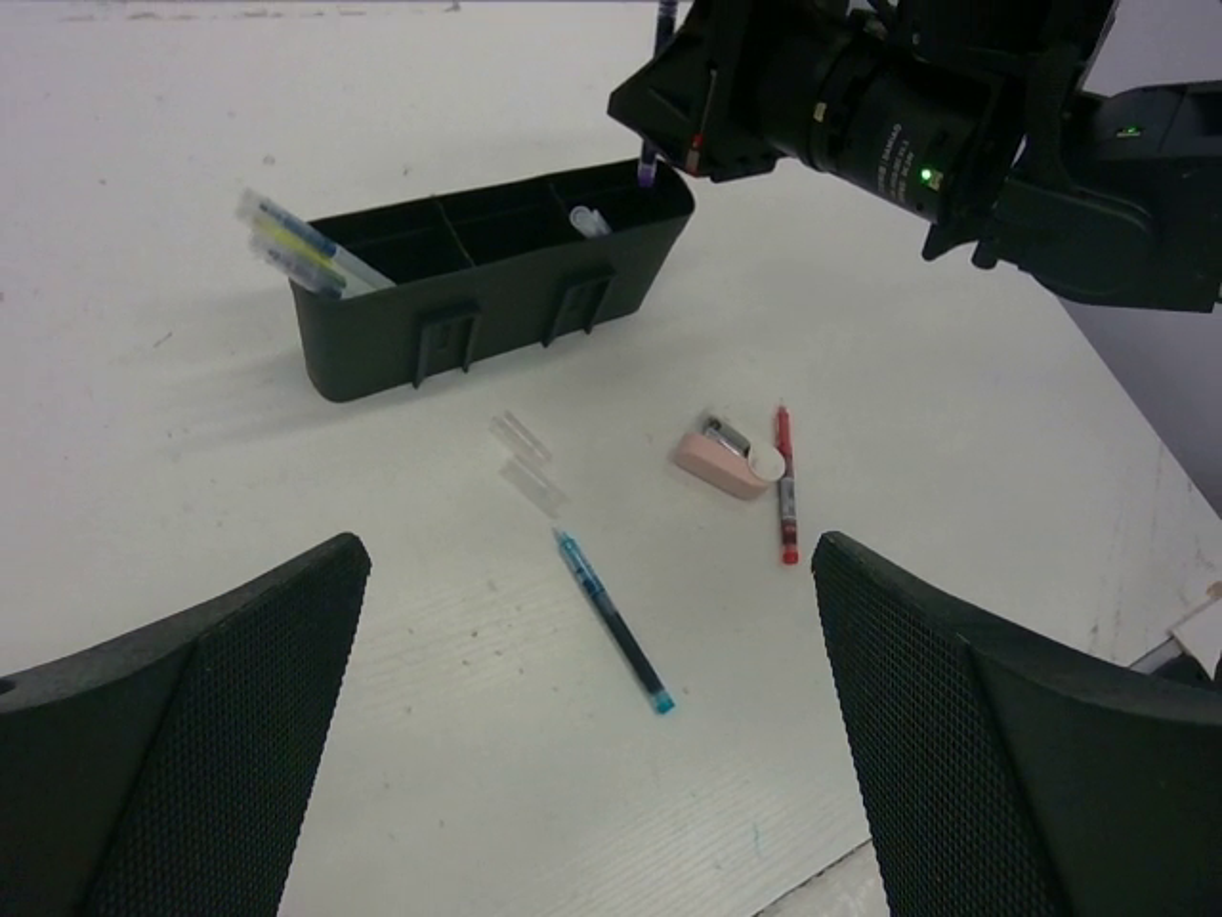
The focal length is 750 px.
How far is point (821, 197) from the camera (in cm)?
65.3
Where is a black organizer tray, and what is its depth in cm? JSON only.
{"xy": [489, 266], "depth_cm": 38.9}
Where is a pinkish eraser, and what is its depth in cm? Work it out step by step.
Position in the image: (701, 457)
Opposite edges: (680, 445), (762, 490)
Size in the image = √((762 - 680)² + (490 - 445)²) = 94 px
Physical size ≈ 5.9 cm
Distance = focal length · physical size / size in the image = 750 · 5.9 / 94 = 47.1 cm
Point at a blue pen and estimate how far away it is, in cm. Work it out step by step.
Position in the image: (569, 553)
Opposite edges: (558, 530), (667, 711)
Size in the image = √((667 - 558)² + (711 - 530)²) = 211 px
Physical size ≈ 11.9 cm
Distance = focal length · physical size / size in the image = 750 · 11.9 / 211 = 42.3 cm
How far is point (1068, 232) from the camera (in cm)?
26.0
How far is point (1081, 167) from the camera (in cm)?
25.4
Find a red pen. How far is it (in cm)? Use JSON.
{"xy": [783, 415], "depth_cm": 52.4}
